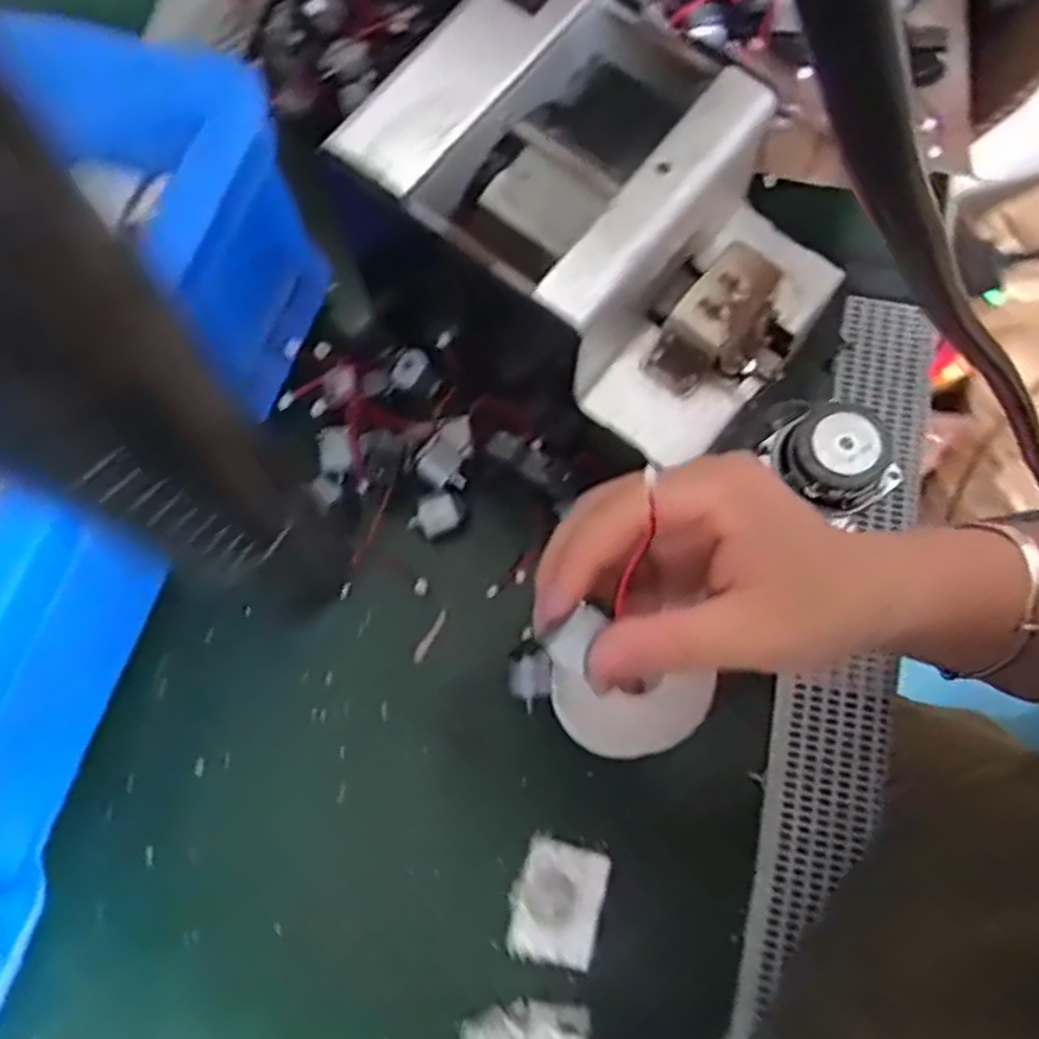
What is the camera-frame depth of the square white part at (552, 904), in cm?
37.6
